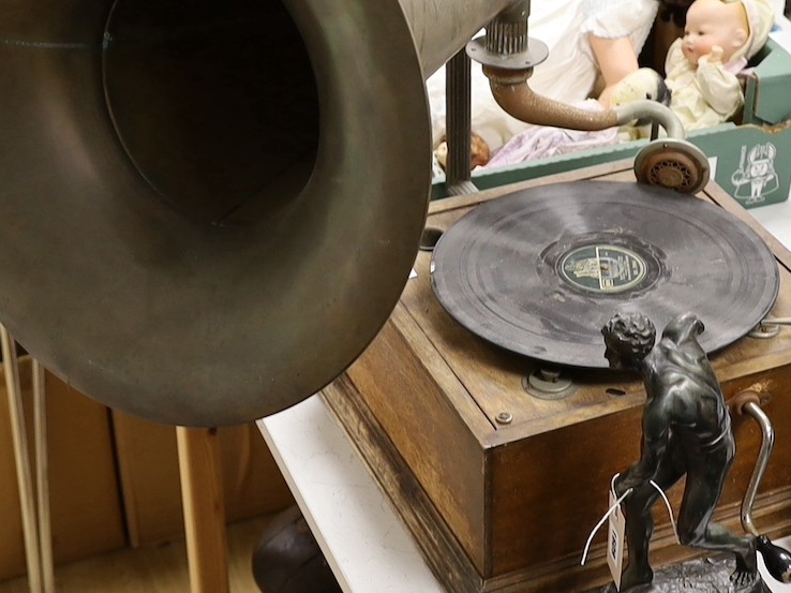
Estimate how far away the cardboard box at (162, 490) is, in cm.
240.6
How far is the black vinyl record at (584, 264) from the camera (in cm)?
142.4
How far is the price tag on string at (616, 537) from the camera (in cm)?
125.9
